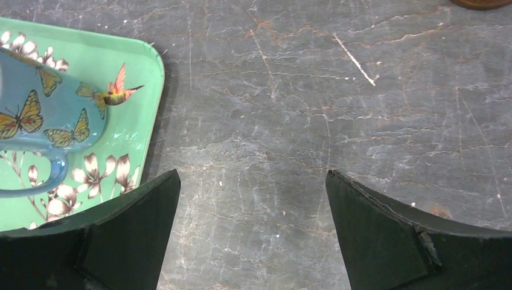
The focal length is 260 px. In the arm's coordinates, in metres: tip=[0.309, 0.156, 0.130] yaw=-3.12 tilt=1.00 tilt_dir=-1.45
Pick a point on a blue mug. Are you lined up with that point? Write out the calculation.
Blue mug: at (52, 105)
Going straight down, the gripper lands at: (271, 174)
Gap right in the image ≈ -0.187 m
Gap up in the image ≈ 0.061 m
Image right, in the arm's axes = (cos(yaw), sin(yaw)) = (cos(-3.12), sin(-3.12)) = (-1.000, -0.022)
Image up, in the arm's axes = (-sin(yaw), cos(yaw)) = (0.022, -1.000)
Move = gap right * image right + gap up * image up = -0.187 * (-1.000, -0.022) + 0.061 * (0.022, -1.000) = (0.188, -0.057) m
Goal = tip + move = (0.309, 0.156) + (0.188, -0.057) = (0.497, 0.099) m
Length of the move = sqrt(0.188^2 + (-0.057)^2) = 0.196 m
Lined up (within 0.02 m)? 0.196 >= 0.02, so no
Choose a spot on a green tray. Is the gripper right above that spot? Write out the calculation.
Green tray: at (95, 52)
Going straight down, the gripper lands at: (271, 174)
Gap right in the image ≈ -0.212 m
Gap up in the image ≈ 0.146 m
Image right, in the arm's axes = (cos(yaw), sin(yaw)) = (cos(-3.12), sin(-3.12)) = (-1.000, -0.022)
Image up, in the arm's axes = (-sin(yaw), cos(yaw)) = (0.022, -1.000)
Move = gap right * image right + gap up * image up = -0.212 * (-1.000, -0.022) + 0.146 * (0.022, -1.000) = (0.215, -0.141) m
Goal = tip + move = (0.309, 0.156) + (0.215, -0.141) = (0.524, 0.015) m
Length of the move = sqrt(0.215^2 + (-0.141)^2) = 0.257 m
Lined up (within 0.02 m)? 0.257 >= 0.02, so no
